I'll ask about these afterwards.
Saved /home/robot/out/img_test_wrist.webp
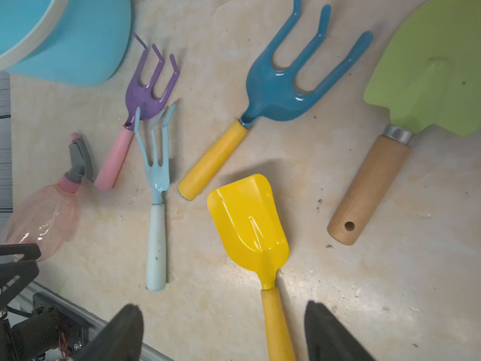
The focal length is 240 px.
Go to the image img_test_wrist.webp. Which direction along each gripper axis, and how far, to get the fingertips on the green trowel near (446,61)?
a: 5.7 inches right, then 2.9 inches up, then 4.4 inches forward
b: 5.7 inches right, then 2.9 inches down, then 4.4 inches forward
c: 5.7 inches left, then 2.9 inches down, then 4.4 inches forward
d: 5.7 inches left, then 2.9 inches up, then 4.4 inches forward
a
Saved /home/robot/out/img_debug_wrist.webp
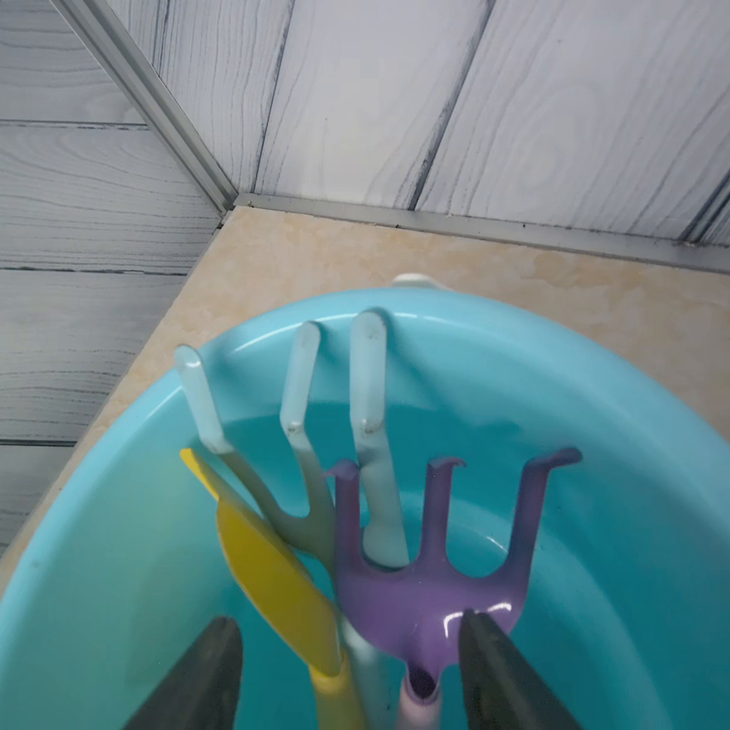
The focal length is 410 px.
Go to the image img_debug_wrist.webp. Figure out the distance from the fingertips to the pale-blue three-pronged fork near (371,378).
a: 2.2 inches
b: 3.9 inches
a
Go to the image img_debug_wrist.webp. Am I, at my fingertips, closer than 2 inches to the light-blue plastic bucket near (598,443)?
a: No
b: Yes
a
